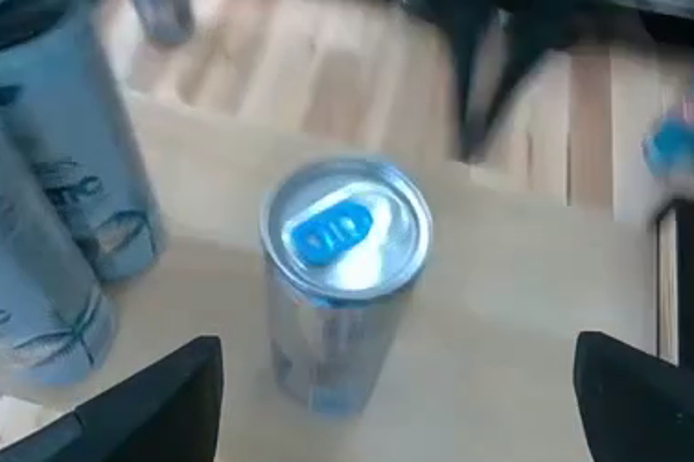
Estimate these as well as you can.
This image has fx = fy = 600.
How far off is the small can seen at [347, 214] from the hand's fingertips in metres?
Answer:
0.07
